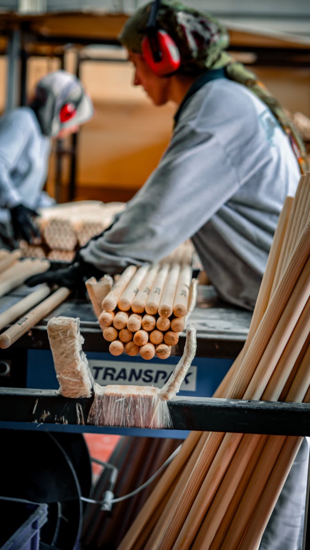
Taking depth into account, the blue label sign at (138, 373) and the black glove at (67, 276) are 0.3 meters apart.
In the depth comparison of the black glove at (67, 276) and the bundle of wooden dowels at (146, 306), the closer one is the bundle of wooden dowels.
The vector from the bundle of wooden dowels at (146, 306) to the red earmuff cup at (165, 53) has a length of 0.6 meters.
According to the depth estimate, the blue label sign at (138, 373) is 1.6 meters from the camera.
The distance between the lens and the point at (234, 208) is 1.7 meters.
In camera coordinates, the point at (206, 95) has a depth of 1.7 meters.
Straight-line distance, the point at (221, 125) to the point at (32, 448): 0.7 meters.
